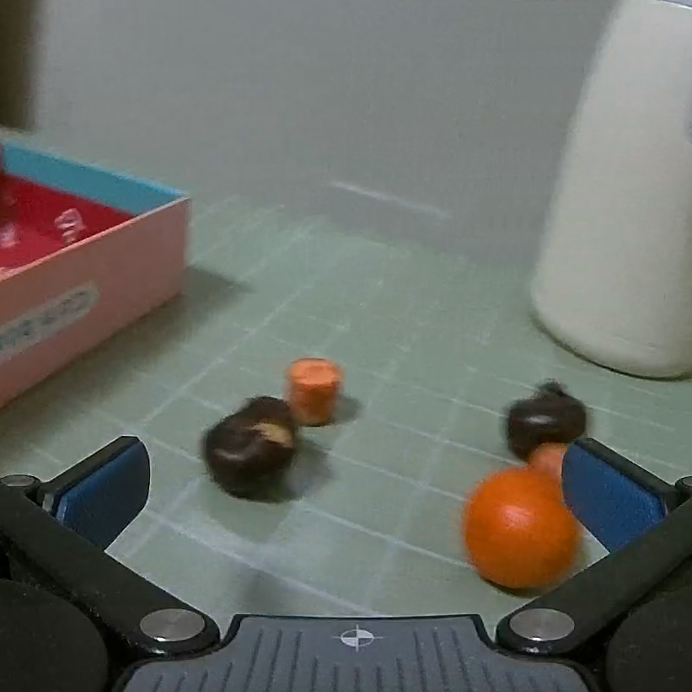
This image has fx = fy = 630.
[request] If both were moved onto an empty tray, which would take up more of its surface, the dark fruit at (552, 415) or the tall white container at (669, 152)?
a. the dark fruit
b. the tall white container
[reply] b. the tall white container
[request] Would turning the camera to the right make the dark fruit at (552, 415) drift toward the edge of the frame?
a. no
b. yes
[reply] a. no
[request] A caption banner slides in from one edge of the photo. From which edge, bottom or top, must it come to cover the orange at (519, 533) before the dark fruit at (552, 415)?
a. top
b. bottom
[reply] b. bottom
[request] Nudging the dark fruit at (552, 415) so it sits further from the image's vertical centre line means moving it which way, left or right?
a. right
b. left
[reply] a. right
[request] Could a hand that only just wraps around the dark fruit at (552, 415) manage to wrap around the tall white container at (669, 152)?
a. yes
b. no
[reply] b. no
